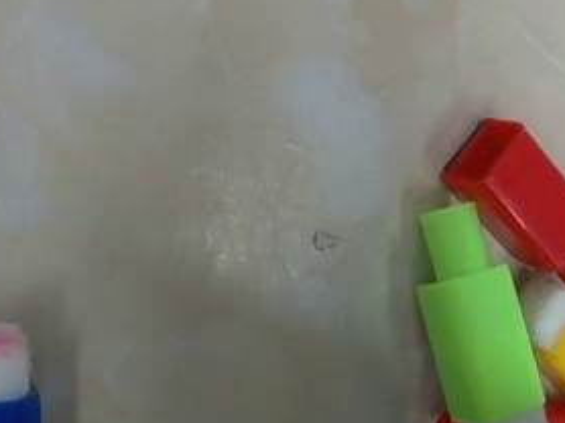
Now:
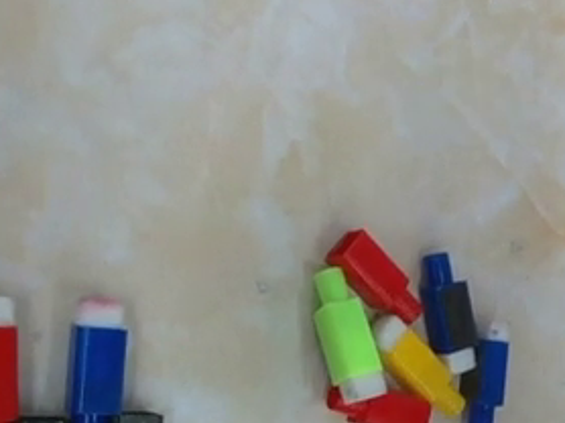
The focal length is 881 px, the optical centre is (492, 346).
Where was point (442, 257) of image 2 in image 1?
out of view
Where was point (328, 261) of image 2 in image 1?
[450, 185]
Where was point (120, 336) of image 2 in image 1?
[22, 409]
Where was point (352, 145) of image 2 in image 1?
out of view
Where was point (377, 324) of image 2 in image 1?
[532, 301]
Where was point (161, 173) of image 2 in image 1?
[99, 14]
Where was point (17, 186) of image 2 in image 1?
out of view
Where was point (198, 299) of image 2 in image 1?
[195, 283]
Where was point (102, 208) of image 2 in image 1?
out of view
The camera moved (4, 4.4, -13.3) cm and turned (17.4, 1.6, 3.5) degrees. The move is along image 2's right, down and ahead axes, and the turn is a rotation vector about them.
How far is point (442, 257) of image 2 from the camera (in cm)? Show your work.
Match in image 1: out of view, so can't triangulate
Estimated depth ≈ 29.5 cm
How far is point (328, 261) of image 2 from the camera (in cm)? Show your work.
Match in image 1: (450, 185)
Lens distortion: small
Without the rotation = (450, 185) rotated by (-17.4, -1.6, -3.5) degrees = (424, 458)
Disparity in y = 458 - 261 = 197 px
Pixels from centre = 458 - 346 = 112 px
Depth = (focal length * move down - pixels from centre * move ahead) / disparity = (881 * 4.4 - 112 * (-13.3)) / 197 = (3876.4 - (-1489.6)) / 197 = 5366 / 197 = 27.2 cm
